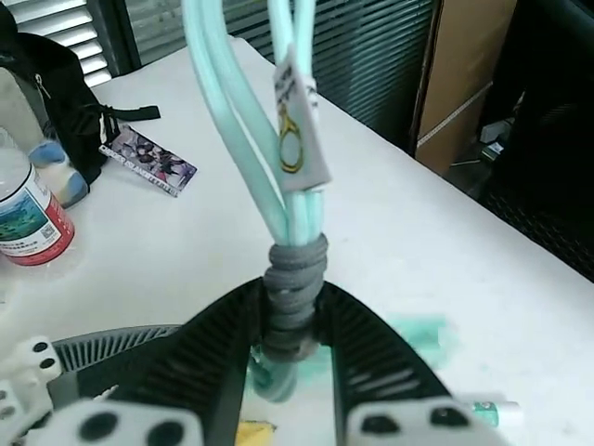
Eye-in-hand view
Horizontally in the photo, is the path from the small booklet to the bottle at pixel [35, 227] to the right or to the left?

left

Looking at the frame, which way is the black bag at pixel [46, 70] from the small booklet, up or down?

up

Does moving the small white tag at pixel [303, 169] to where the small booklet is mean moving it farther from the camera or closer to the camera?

farther

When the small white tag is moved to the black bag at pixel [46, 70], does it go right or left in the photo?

left

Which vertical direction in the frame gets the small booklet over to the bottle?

down

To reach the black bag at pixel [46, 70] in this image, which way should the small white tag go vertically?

up

